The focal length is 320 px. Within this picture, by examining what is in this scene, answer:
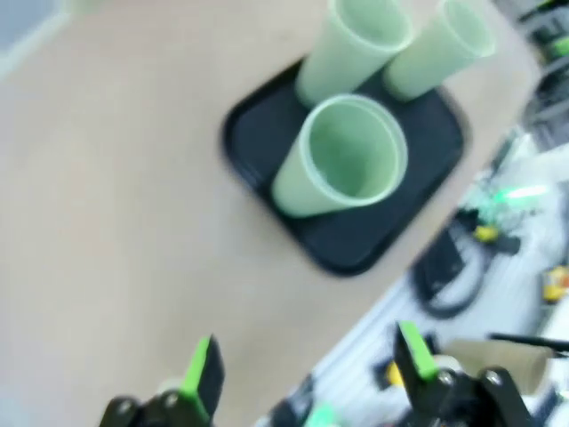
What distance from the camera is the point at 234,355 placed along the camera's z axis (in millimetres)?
362

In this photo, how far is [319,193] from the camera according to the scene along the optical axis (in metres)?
0.252

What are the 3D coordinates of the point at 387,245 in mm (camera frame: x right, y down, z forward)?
(134, 35, 410)

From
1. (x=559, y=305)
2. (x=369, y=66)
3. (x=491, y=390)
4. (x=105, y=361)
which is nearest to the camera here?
(x=491, y=390)

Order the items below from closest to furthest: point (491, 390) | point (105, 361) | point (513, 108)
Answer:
point (491, 390) < point (105, 361) < point (513, 108)

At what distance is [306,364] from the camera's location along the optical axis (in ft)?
1.255

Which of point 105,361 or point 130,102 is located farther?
point 130,102

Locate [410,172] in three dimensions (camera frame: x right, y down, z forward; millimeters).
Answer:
(179, -67, 436)

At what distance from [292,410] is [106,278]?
0.367 metres

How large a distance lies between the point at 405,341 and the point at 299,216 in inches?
10.98

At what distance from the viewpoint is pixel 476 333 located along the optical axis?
626 millimetres

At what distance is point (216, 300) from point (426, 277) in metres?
0.421

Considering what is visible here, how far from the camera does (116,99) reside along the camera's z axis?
13.83 inches

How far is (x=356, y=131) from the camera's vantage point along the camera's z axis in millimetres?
292

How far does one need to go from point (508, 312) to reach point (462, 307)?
0.191 meters

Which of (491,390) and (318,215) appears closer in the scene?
(491,390)

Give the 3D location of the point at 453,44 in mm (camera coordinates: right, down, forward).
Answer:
(196, -202, 302)

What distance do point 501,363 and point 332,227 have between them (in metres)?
0.387

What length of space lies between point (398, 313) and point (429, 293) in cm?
7.8

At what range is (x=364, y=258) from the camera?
40.8 cm

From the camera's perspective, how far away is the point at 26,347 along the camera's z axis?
0.964 feet

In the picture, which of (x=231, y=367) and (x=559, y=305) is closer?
(x=231, y=367)

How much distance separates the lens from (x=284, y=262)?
1.272 feet
